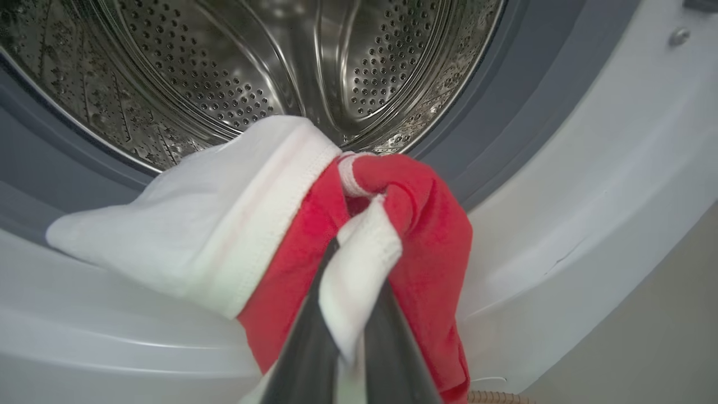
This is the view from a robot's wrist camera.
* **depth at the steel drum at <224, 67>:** 394 mm
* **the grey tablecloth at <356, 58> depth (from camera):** Not visible
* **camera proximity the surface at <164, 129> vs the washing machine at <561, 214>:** The washing machine at <561, 214>
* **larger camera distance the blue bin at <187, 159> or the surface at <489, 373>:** Not in view
